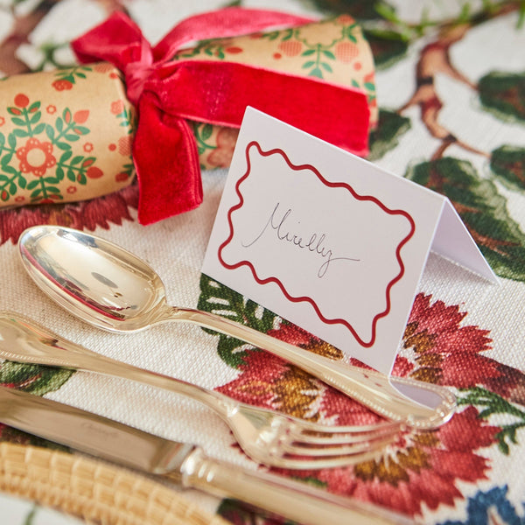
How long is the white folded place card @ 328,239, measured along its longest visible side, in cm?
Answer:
10.1
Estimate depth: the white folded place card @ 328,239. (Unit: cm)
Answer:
32.9
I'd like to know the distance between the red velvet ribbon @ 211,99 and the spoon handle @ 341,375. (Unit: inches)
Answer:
5.0
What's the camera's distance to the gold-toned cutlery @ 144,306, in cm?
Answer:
34.4
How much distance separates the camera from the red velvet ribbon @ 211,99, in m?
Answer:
0.373
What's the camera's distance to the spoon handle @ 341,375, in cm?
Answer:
32.0
